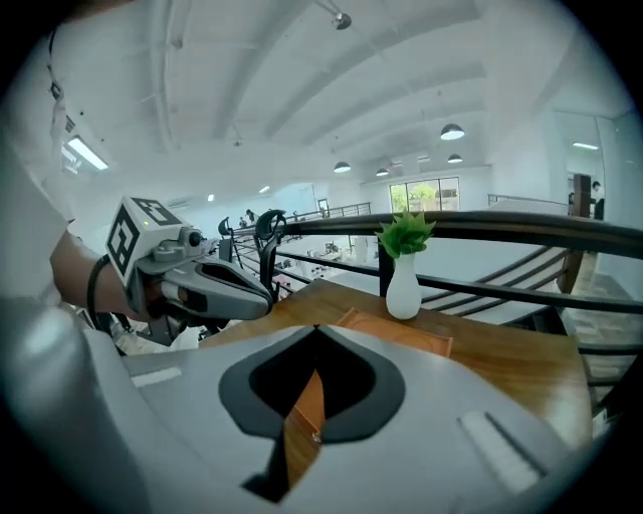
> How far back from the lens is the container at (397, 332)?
roughly 0.30 metres
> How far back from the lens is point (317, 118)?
roughly 3.33 metres
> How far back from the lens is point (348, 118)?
roughly 3.36 metres
